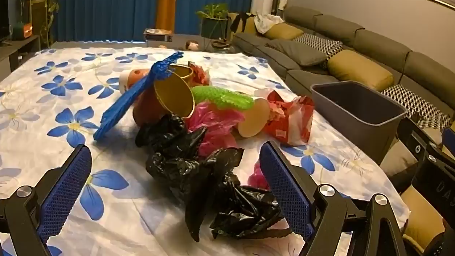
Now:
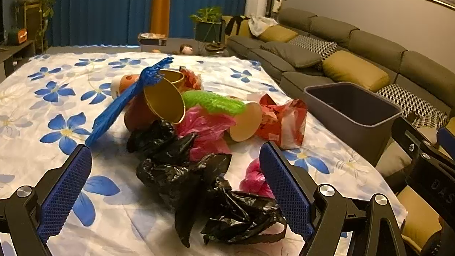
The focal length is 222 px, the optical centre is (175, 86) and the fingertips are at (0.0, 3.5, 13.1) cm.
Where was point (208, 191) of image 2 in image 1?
[218, 186]
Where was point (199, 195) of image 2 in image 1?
[208, 190]
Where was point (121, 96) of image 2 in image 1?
[130, 91]
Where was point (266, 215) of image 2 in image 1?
[275, 210]
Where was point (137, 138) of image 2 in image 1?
[146, 132]
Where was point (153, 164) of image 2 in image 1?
[163, 158]
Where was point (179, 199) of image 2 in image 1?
[189, 193]
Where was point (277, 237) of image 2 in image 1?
[285, 232]
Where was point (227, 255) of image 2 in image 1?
[235, 250]
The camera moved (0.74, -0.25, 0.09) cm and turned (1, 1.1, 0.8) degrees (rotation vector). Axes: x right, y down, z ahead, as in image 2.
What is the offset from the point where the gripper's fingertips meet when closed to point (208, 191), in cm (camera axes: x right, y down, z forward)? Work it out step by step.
Match in image 1: (218, 186)
Lens distortion: too large to triangulate
Estimated depth: about 17.6 cm
Right of the camera: about 2.9 cm
Down from the camera: about 9.2 cm
From the fingertips = (right, down, depth) - fingertips = (2.9, 9.2, 17.6) - (0.0, 3.5, 13.1) = (2.9, 5.7, 4.5) cm
Between the fingers? no
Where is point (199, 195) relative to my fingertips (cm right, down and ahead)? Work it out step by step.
Match in image 1: (208, 190)
Lens distortion: too large to triangulate
Estimated depth: about 17.6 cm
Right of the camera: about 2.1 cm
Down from the camera: about 9.5 cm
From the fingertips = (right, down, depth) - fingertips = (2.1, 9.5, 17.6) - (0.0, 3.5, 13.1) = (2.1, 6.0, 4.5) cm
Between the fingers? no
